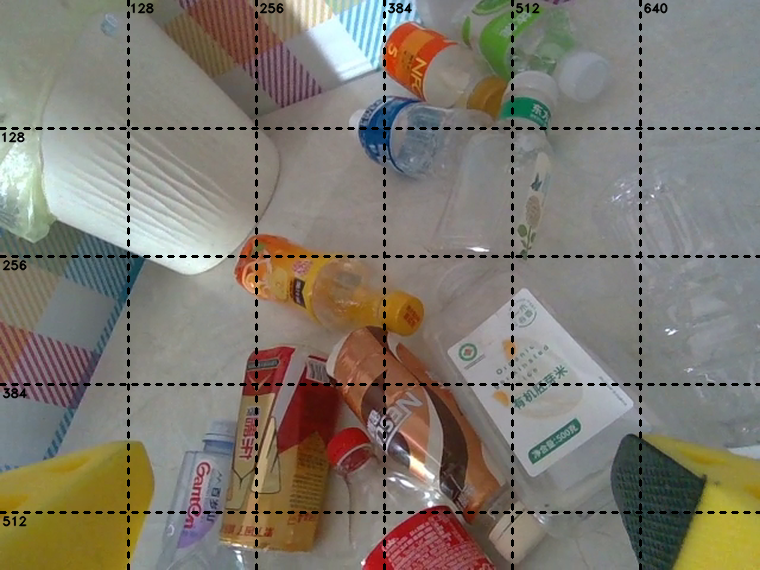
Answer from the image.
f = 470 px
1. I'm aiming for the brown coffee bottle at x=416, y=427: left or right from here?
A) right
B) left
A) right
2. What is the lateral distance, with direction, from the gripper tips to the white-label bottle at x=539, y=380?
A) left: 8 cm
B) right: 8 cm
B) right: 8 cm
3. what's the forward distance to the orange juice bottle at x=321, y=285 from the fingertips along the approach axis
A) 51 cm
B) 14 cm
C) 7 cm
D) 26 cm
D) 26 cm
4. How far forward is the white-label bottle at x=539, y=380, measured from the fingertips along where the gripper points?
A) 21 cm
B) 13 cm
B) 13 cm
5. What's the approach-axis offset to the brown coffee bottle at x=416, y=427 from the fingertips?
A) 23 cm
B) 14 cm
B) 14 cm
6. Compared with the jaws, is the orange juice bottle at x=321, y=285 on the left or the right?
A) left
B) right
A) left
